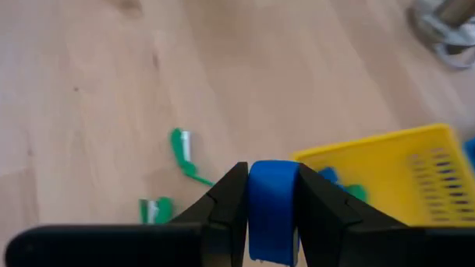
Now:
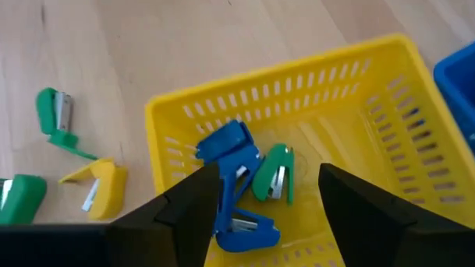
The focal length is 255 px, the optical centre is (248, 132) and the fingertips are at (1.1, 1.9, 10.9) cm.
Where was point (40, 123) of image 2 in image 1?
[175, 156]
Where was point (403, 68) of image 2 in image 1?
[443, 143]
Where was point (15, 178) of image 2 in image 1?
[159, 200]
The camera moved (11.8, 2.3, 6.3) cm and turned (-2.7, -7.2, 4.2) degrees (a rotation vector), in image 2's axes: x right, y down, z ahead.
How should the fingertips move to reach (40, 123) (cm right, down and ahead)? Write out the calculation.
Same point in image 1: (175, 156)
Lens distortion: small
With the camera's turn undone = (175, 156) rotated by (2.7, 7.2, -4.2) degrees = (210, 147)
Disparity in x = 210 - 40 = 170 px
Pixels from centre = 210 - 248 = -38 px
Depth = (focal length × move right - pixels from centre × move ahead) / disparity = (255 × 11.8 - (-38) × 6.3) / 170 = (3009 - (-239.4)) / 170 = 3248.4 / 170 = 19.1 cm
Right of the camera ≈ -15.8 cm
Down from the camera ≈ -0.7 cm
From the fingertips = (right, down, depth) - fingertips = (-15.8, -0.7, 19.1) - (1.1, 1.9, 10.9) = (-16.9, -2.6, 8.2) cm
Between the fingers? no
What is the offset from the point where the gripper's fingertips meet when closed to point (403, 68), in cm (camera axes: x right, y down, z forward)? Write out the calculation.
Same point in image 1: (443, 143)
Lens distortion: small
With the camera's turn undone = (443, 143) rotated by (2.7, 7.2, -4.2) degrees = (499, 114)
Disparity in x = 499 - 403 = 96 px
Pixels from centre = 499 - 248 = 251 px
Depth = (focal length × move right - pixels from centre × move ahead) / disparity = (255 × 11.8 - 251 × 6.3) / 96 = (3009 - 1581.3) / 96 = 1427.7 / 96 = 14.9 cm
Right of the camera ≈ 9.2 cm
Down from the camera ≈ -3.8 cm
From the fingertips = (right, down, depth) - fingertips = (9.2, -3.8, 14.9) - (1.1, 1.9, 10.9) = (8.1, -5.7, 4.0) cm
Between the fingers? no
